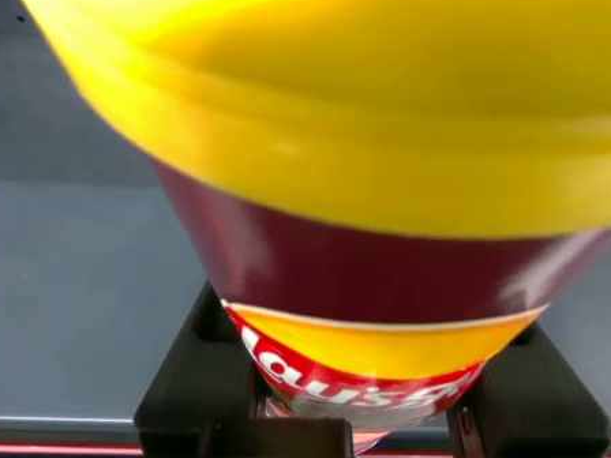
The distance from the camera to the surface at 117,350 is 21.0 cm.
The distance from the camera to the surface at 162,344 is 21.3 cm.
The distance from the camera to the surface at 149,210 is 26.0 cm.
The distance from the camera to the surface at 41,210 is 25.5 cm.
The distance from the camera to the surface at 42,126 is 29.5 cm.
